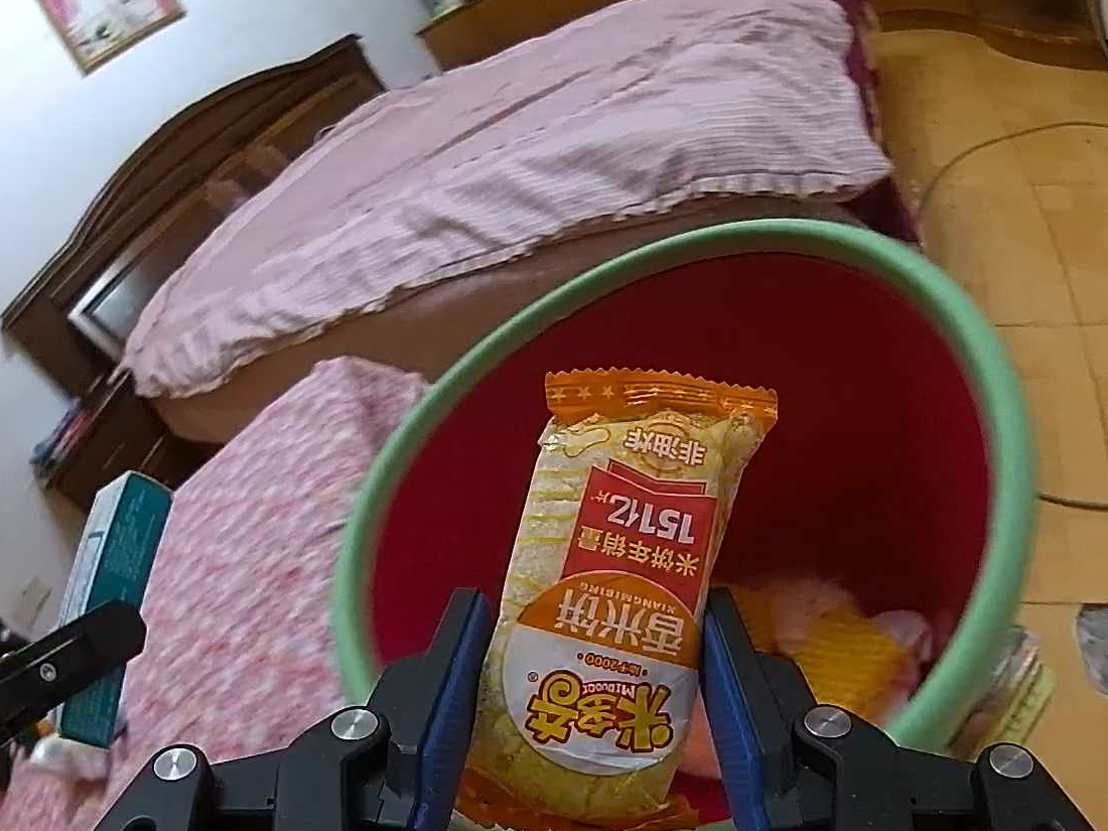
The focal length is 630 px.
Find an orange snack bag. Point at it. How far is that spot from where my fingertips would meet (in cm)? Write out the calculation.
Where the fingertips would meet: pixel (602, 616), depth ~ 12.9 cm
Orange snack bag: pixel (590, 676), depth ~ 10.1 cm
Forward = object depth - fingertip depth = 10.1 - 12.9 = -2.8 cm
Right of the fingertips ~ -0.2 cm
Down from the fingertips ~ 0.3 cm
Total distance = sqrt(forward**2 + right**2 + down**2) = sqrt((-2.8)**2 + (-0.2)**2 + 0.3**2) = 2.8 cm
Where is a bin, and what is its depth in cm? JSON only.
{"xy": [892, 479], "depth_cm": 27.3}
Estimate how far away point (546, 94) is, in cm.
104.0
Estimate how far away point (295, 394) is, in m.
0.438
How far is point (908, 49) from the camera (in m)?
1.806
